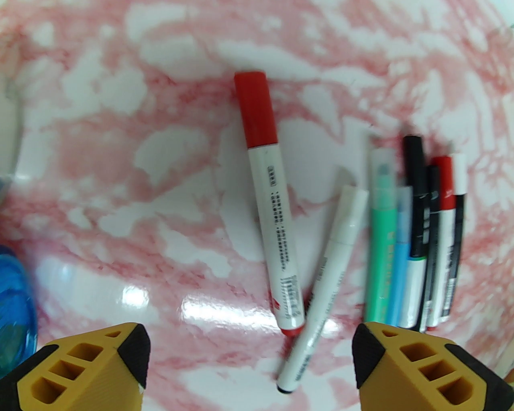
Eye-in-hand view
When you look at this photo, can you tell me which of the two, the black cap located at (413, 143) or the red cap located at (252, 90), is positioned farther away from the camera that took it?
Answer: The black cap.
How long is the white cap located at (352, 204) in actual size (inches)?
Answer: 1.2in.
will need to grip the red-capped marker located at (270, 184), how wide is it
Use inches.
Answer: 0.6in.
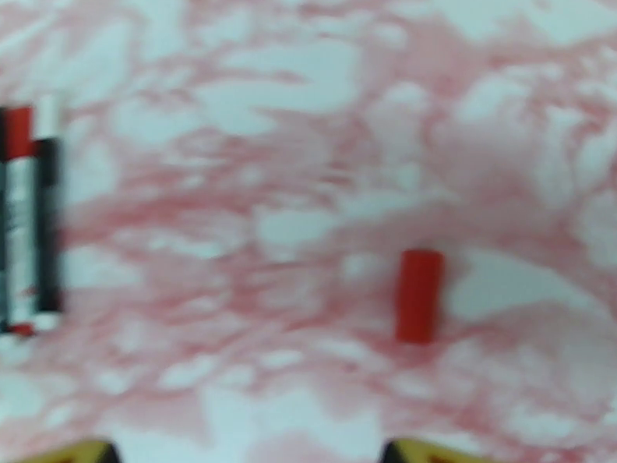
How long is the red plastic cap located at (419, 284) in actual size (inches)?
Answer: 1.5in.
